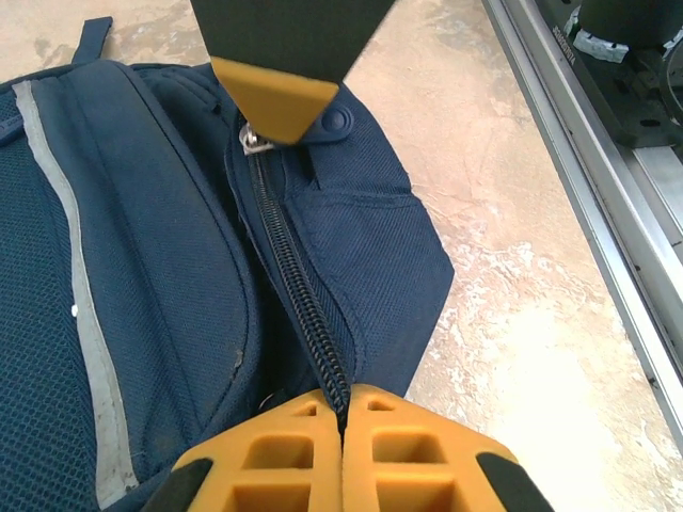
Depth reading at the zipper track located at (289, 268)?
Options: 0.026 metres | 0.204 metres | 0.102 metres | 0.051 metres
0.102 metres

How much distance separates the camera from the spot at (360, 184)?
Options: 0.129 metres | 0.059 metres
0.129 metres

How much is the distance from the zipper track located at (289, 268) to the spot at (596, 493)?
Options: 0.085 metres | 0.252 metres | 0.049 metres | 0.146 metres
0.146 metres

How far back from the lens is the spot at (661, 316)?
Options: 0.045 metres | 0.190 metres | 0.092 metres
0.190 metres

Tell me the distance between the spot at (333, 380) and the spot at (360, 184).
Options: 0.135 metres | 0.065 metres | 0.031 metres
0.065 metres

